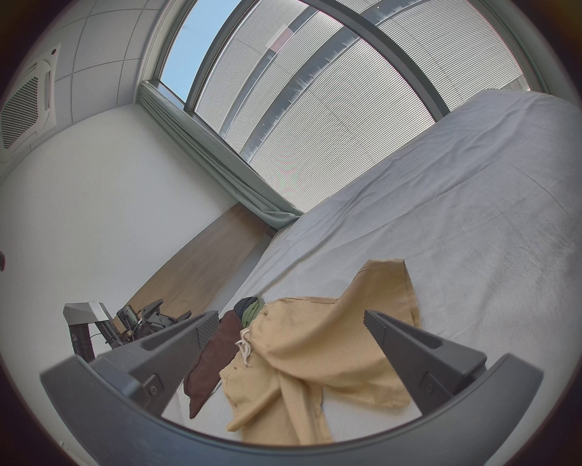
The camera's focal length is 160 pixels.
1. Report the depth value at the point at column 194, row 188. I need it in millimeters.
Around 1231 millimeters.
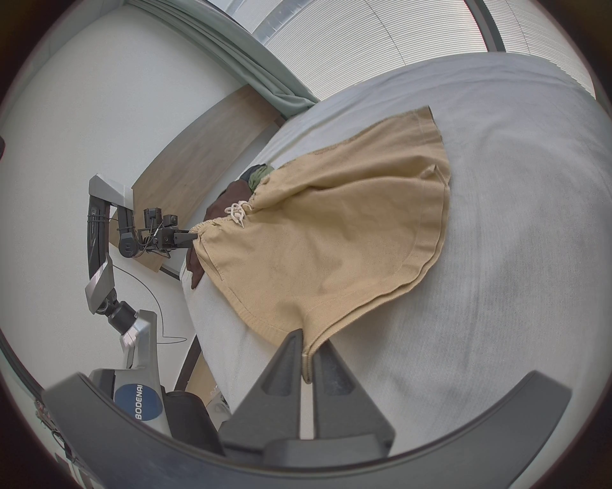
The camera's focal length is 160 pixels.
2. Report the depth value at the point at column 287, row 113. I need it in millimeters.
Around 1099 millimeters.
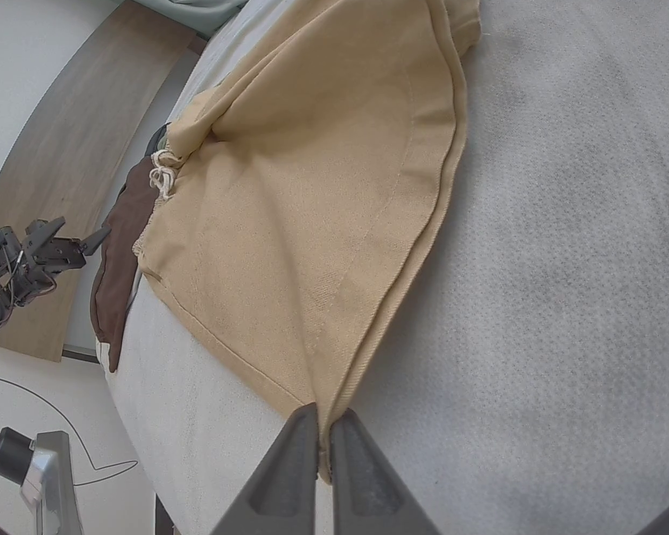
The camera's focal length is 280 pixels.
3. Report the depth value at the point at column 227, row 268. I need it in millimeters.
Around 173 millimeters.
